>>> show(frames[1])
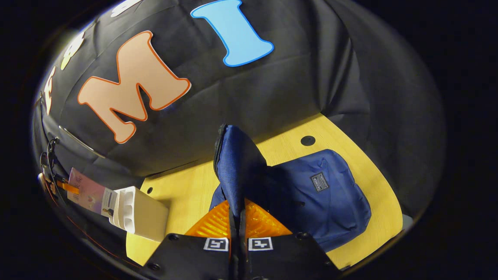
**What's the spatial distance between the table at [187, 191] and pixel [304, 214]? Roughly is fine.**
46 centimetres.

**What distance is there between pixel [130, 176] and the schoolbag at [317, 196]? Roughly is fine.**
91 centimetres.

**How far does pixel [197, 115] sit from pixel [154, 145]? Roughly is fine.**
23 centimetres.

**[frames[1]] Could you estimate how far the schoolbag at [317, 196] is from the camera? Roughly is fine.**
25 centimetres.

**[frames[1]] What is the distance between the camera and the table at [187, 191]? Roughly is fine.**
50 centimetres.

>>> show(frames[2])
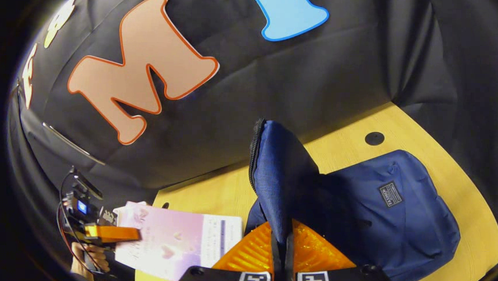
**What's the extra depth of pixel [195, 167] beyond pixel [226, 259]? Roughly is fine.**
53 centimetres.

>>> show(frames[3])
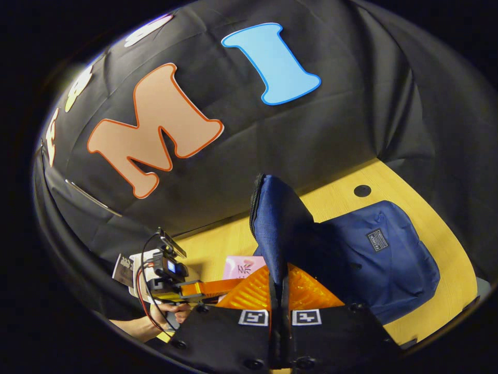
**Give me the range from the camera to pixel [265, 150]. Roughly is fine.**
45 centimetres.

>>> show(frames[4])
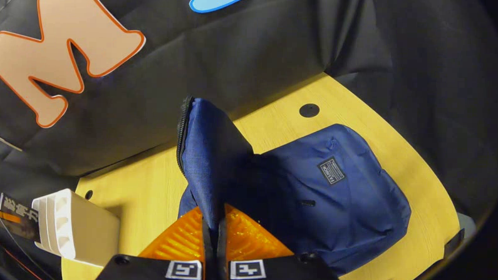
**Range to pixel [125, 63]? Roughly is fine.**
34 centimetres.

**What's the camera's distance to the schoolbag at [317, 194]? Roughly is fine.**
29 centimetres.

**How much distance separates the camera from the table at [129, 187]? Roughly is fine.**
53 centimetres.

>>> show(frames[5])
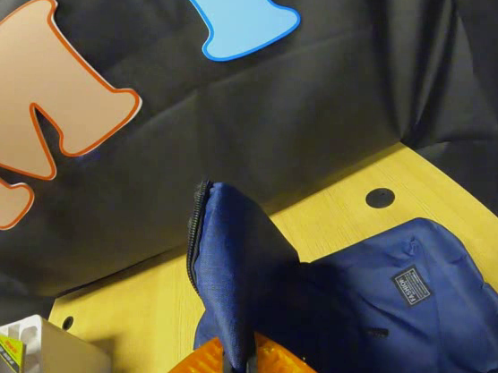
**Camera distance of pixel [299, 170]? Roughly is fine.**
53 centimetres.

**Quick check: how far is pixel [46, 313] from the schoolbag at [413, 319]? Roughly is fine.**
94 centimetres.

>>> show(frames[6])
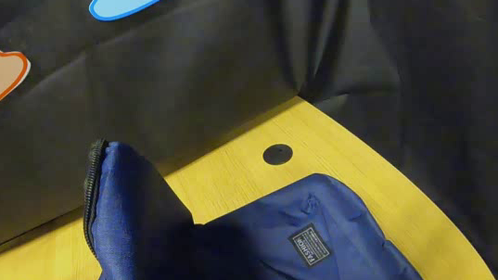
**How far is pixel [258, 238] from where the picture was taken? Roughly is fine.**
34 centimetres.

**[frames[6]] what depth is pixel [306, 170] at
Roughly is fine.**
51 centimetres.

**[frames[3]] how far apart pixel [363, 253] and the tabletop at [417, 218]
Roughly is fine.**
20 centimetres.

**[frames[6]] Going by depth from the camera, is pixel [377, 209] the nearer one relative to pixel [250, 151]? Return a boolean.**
True

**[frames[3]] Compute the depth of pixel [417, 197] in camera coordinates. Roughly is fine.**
28 centimetres.

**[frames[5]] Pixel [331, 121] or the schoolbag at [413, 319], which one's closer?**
The schoolbag at [413, 319].

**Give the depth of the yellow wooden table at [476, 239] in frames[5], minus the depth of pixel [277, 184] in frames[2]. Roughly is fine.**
21 centimetres.

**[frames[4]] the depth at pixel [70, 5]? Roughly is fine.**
18 centimetres.

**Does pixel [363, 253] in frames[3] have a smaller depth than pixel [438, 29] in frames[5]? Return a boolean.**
True

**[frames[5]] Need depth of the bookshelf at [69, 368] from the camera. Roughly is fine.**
33 centimetres.

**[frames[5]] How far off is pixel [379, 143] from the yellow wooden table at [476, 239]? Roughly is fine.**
29 centimetres.

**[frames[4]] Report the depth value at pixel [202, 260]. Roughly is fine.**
8 centimetres.

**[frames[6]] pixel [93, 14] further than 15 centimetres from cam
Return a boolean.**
True

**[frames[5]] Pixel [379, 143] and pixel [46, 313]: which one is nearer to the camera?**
Pixel [379, 143].

